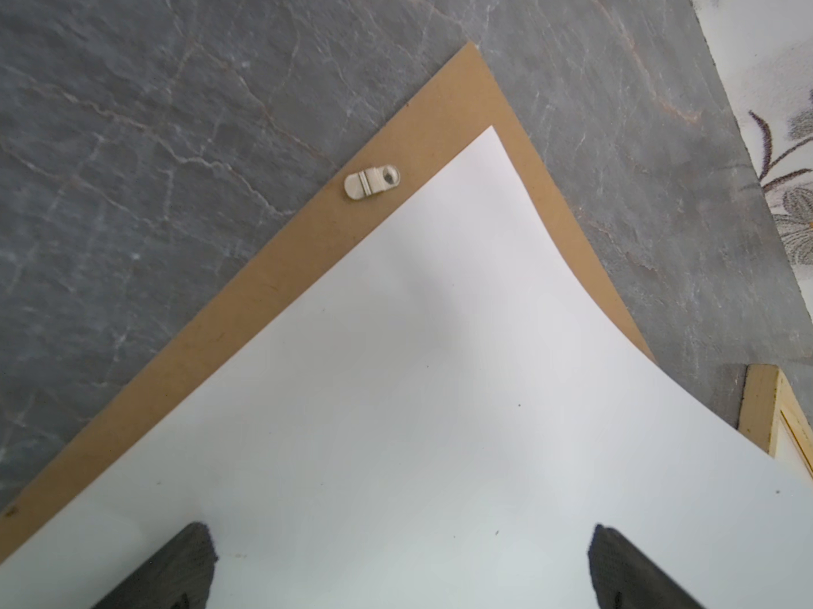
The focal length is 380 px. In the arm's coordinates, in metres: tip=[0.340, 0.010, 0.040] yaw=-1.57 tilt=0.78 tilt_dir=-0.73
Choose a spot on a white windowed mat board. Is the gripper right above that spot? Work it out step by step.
White windowed mat board: at (401, 457)
Where the gripper would land: (342, 506)
Error right in the image ≈ 0.021 m
Error up in the image ≈ 0.011 m
Image right, in the arm's axes = (cos(yaw), sin(yaw)) = (cos(-1.57), sin(-1.57)) = (0.001, -1.000)
Image up, in the arm's axes = (-sin(yaw), cos(yaw)) = (1.000, 0.001)
Move = error right × image right + error up × image up = 0.021 × (0.001, -1.000) + 0.011 × (1.000, 0.001) = (0.011, -0.021) m
Target = tip + move = (0.340, 0.010) + (0.011, -0.021) = (0.351, -0.011) m
Length of the move = √(0.011² + (-0.021)²) = 0.024 m
Lined up (within 0.02 m)? 0.024 ≥ 0.02, so no
